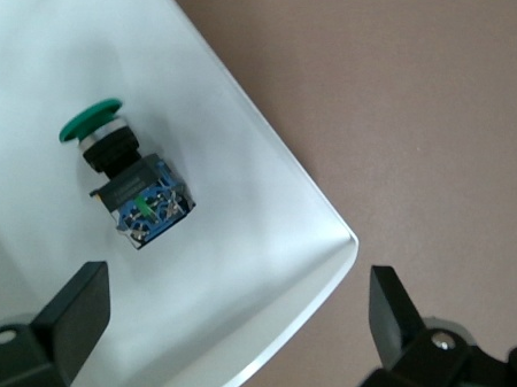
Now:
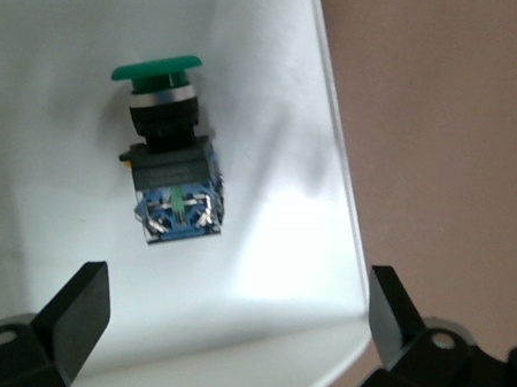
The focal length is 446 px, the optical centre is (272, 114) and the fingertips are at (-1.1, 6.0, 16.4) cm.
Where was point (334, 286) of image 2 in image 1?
[314, 224]
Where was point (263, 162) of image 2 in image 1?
[207, 152]
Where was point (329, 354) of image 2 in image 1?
[328, 278]
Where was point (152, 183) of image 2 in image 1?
[118, 201]
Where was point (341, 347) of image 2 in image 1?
[335, 266]
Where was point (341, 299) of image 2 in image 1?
[325, 234]
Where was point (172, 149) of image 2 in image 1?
[123, 169]
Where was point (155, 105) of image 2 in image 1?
[95, 143]
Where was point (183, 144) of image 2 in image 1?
[129, 162]
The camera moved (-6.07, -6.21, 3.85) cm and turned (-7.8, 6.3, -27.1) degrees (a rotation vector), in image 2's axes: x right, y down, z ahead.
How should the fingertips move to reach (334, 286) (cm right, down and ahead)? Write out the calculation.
Same point in image 1: (314, 224)
Lens distortion: small
Corrected for the turn = (314, 224) rotated by (7.8, -6.3, 27.1) degrees = (227, 159)
Disparity in y = 159 - 286 = -127 px
Pixels from centre = 159 - 114 = 45 px
Depth = (focal length * move down - pixels from centre * move ahead) / disparity = (446 * (-6.21) - 45 * 3.85) / (-127) = (-2769.66 - 173.25) / (-127) = -2942.91 / (-127) = 23.2 cm
Right of the camera = (x - centre x) * depth / focal length = (334 - 272) * 23.2 / 446 = 3.2 cm
Down from the camera = (y - centre y) * depth / focal length = (286 - 114) * 23.2 / 446 = 8.9 cm
Offset = (right, down, depth) - fingertips = (3.2, 8.9, 23.2) - (-1.1, 6.0, 16.4) = (4.3, 2.9, 6.8) cm
Would closing now pinch that exact spot? no
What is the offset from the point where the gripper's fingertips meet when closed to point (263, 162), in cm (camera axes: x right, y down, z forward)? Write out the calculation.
Same point in image 1: (207, 152)
Lens distortion: small
Corrected for the turn = (207, 152) rotated by (7.8, -6.3, 27.1) degrees = (161, 47)
Disparity in y = 47 - 162 = -115 px
Pixels from centre = 47 - 114 = -67 px
Depth = (focal length * move down - pixels from centre * move ahead) / disparity = (446 * (-6.21) - (-67) * 3.85) / (-115) = (-2769.66 - (-257.95)) / (-115) = -2511.71 / (-115) = 21.8 cm
Right of the camera = (x - centre x) * depth / focal length = (263 - 272) * 21.8 / 446 = -0.4 cm
Down from the camera = (y - centre y) * depth / focal length = (162 - 114) * 21.8 / 446 = 2.3 cm
Offset = (right, down, depth) - fingertips = (-0.4, 2.3, 21.8) - (-1.1, 6.0, 16.4) = (0.7, -3.7, 5.4) cm
Would closing now pinch that exact spot? no
